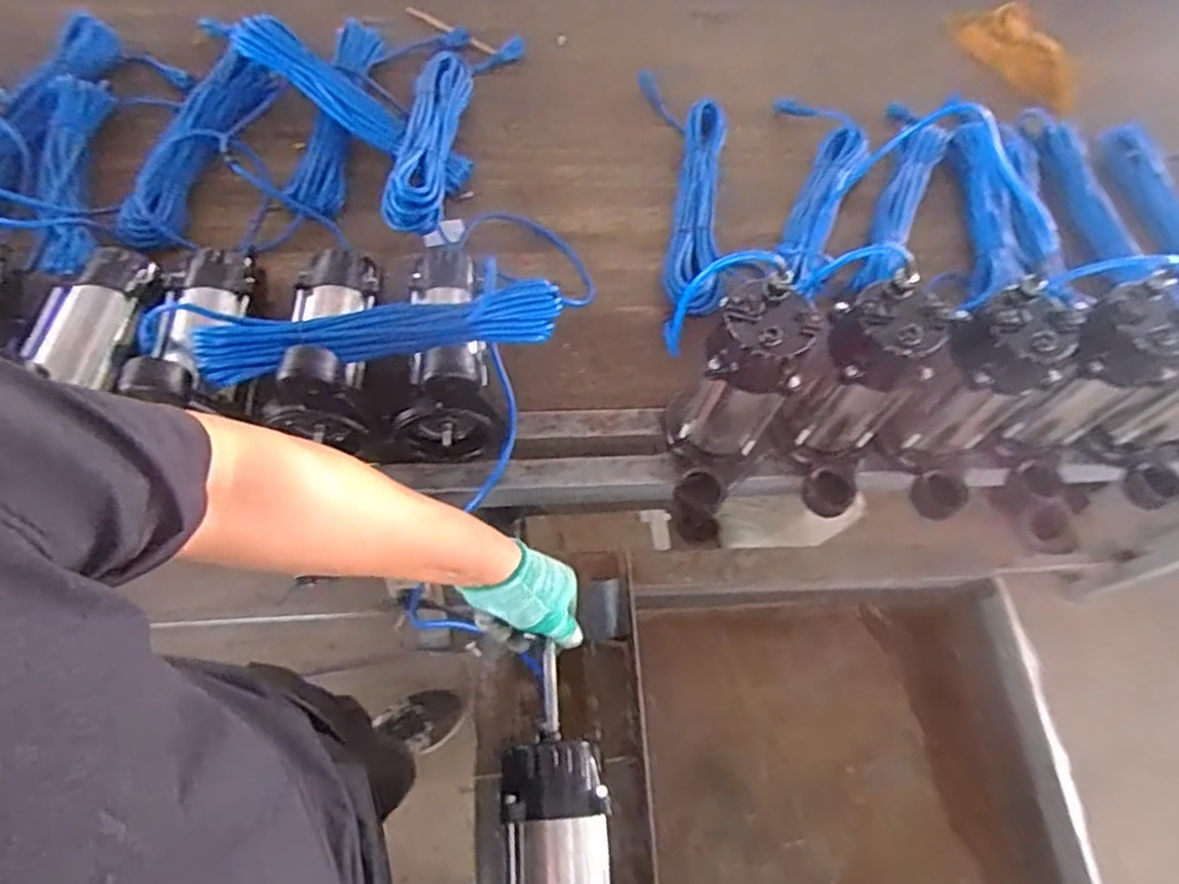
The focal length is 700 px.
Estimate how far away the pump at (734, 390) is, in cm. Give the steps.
Edges: (789, 274), (675, 503)
Physical size ≈ 26.3 cm
Size in pixels = √((789 - 675)² + (503 - 274)²) = 256 px
Distance from the camera = focal length × physical size / size in pixels = 700 × 26.3 / 256 = 71.9 cm
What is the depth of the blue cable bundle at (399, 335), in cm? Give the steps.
Edges: (194, 360), (564, 305)
Physical size ≈ 37.4 cm
Size in pixels = √((564 - 194)² + (360 - 305)²) = 374 px
Distance from the camera = focal length × physical size / size in pixels = 700 × 37.4 / 374 = 70.0 cm
